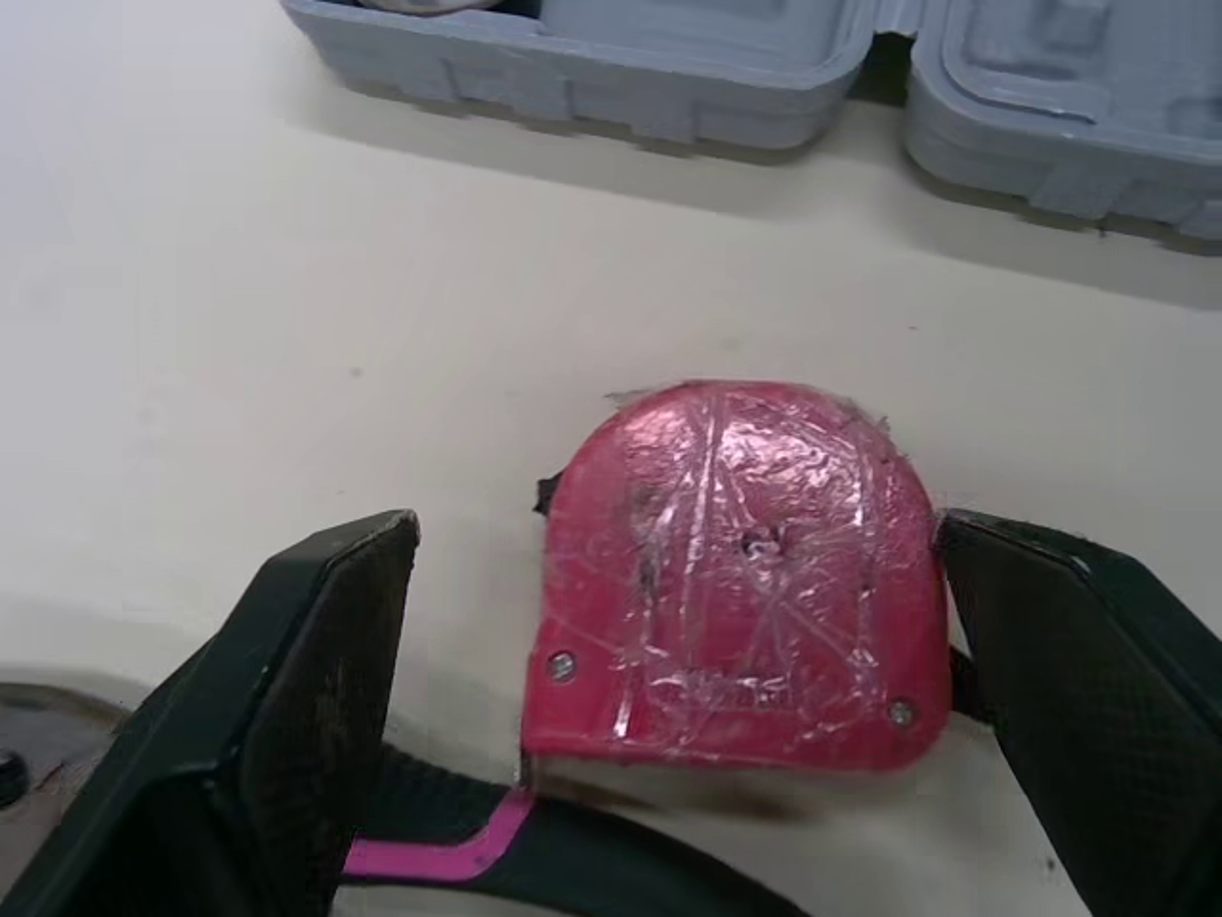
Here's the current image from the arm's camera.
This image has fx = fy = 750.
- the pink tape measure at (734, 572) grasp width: 5 cm
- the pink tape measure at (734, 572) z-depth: 10 cm
